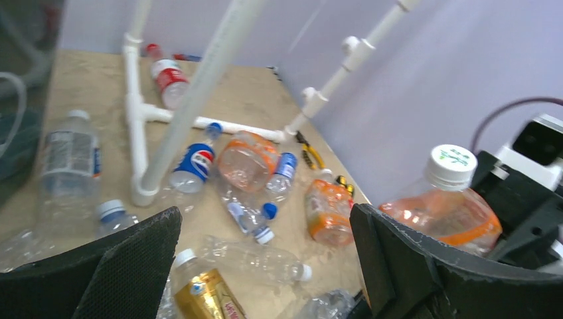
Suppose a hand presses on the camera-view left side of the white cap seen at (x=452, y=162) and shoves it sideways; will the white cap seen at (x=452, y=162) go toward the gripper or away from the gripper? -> away from the gripper
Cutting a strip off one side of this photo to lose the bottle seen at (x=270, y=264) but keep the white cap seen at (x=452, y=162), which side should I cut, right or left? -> left
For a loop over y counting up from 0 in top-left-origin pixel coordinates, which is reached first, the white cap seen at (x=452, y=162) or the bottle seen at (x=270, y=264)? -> the white cap
